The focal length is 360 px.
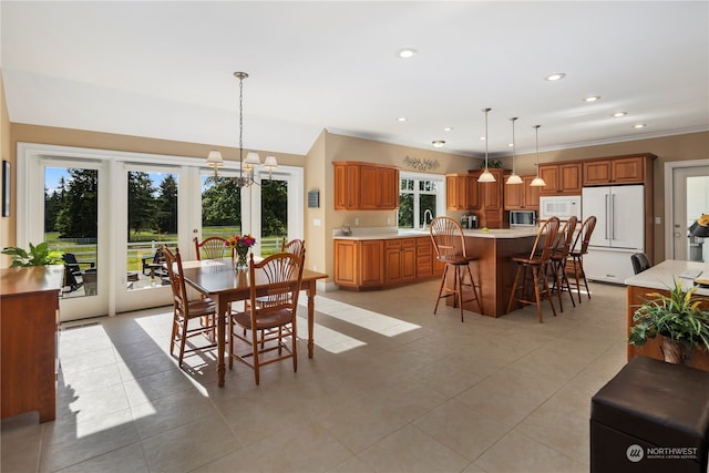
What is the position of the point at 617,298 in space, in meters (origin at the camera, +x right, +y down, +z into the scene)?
(3.93, 0.93, 5.43)

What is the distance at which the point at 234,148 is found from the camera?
5551mm

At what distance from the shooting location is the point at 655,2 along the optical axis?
240 cm

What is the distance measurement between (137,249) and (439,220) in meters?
4.00

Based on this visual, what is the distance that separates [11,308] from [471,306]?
179 inches

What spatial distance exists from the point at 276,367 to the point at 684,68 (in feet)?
15.5

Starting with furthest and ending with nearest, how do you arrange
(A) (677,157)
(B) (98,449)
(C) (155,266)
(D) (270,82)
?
(A) (677,157)
(C) (155,266)
(D) (270,82)
(B) (98,449)

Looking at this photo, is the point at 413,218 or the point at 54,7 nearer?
the point at 54,7

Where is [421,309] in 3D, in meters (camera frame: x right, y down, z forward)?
(0.91, 0.99, 4.91)

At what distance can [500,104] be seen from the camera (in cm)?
464

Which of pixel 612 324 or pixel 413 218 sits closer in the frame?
pixel 612 324

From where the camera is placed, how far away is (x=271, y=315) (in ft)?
10.1

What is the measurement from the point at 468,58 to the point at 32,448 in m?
4.14

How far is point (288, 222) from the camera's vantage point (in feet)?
20.7

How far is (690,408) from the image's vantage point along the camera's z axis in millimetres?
1394

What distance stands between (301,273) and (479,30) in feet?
7.72

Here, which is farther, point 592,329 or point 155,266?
point 155,266

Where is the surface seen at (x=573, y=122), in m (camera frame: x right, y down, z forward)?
(3.33, -1.73, 5.52)

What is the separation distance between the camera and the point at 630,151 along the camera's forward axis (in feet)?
21.6

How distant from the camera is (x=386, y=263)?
6059 millimetres

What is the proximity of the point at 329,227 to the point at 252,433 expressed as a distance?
4077 millimetres

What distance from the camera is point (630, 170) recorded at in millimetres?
6098

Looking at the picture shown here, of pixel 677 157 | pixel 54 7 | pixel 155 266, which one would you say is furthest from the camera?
pixel 677 157
